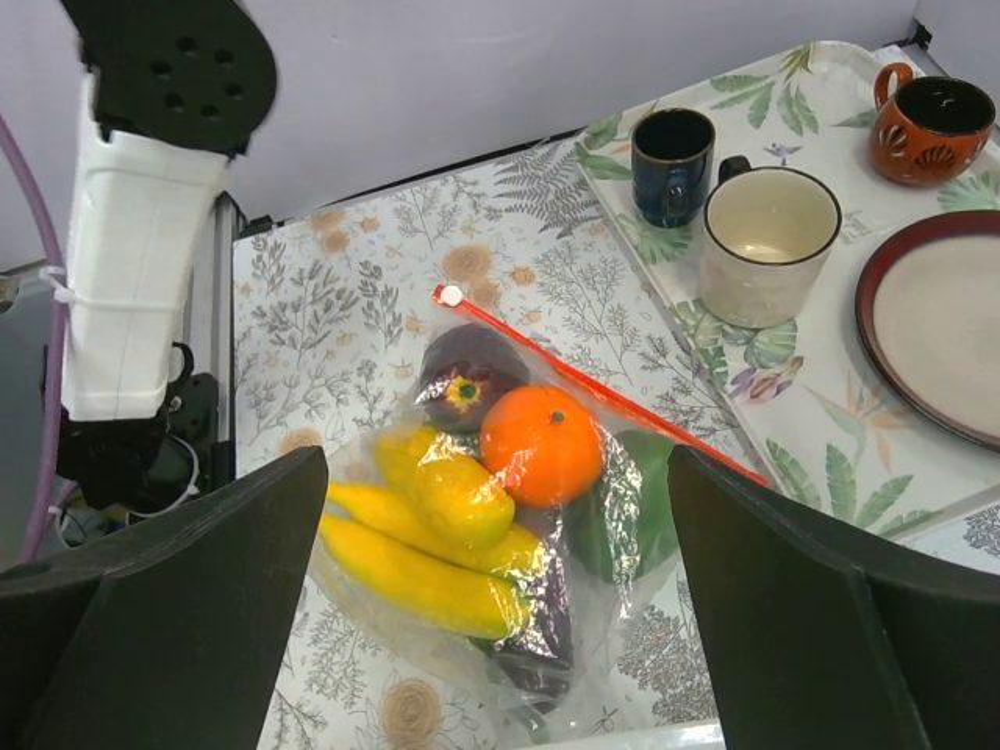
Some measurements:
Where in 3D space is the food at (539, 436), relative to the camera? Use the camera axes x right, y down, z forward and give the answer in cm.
2.2, 3.1, 34.7

